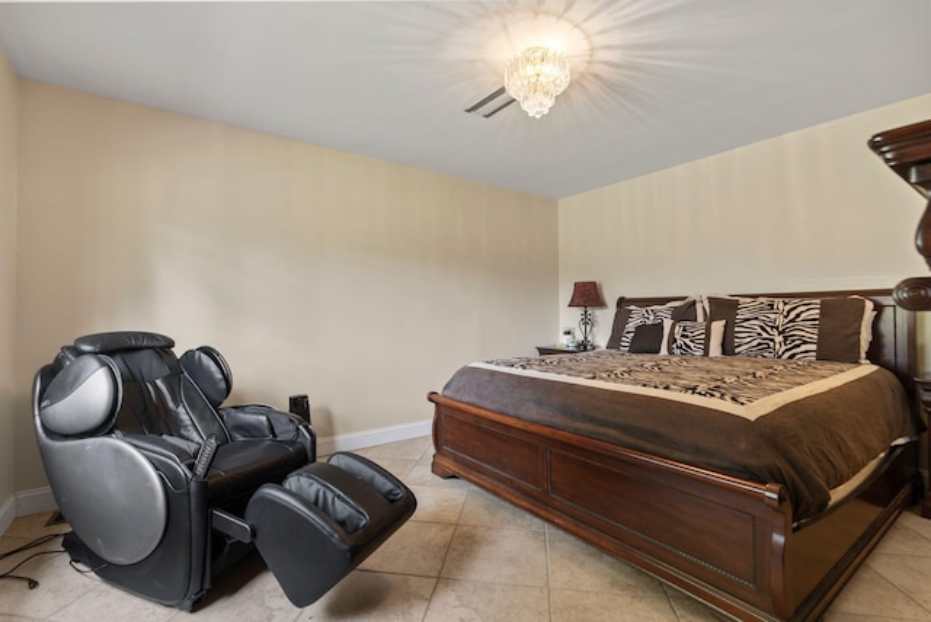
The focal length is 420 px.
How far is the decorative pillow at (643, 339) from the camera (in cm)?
329.1
